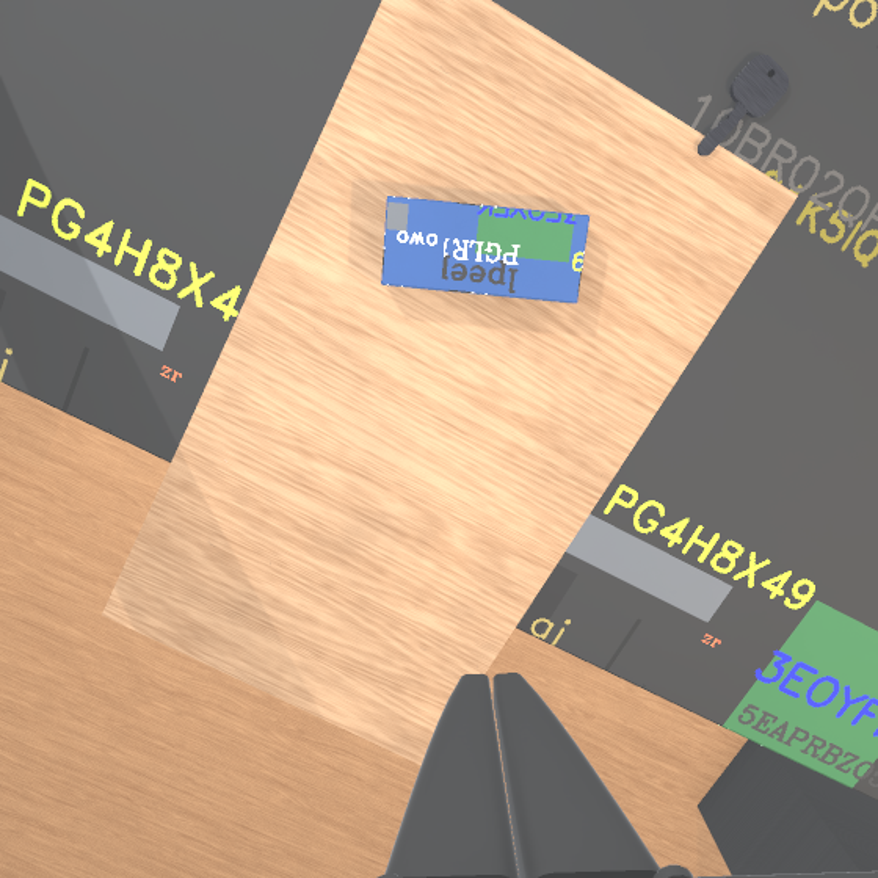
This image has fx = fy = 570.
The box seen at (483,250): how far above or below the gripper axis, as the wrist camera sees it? Up 4.0 inches
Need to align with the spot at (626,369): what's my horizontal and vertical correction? Right 4.2 inches / up 1.3 inches
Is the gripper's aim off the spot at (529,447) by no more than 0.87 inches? No
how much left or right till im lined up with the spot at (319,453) Left 3.3 inches
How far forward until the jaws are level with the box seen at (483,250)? 8.9 inches
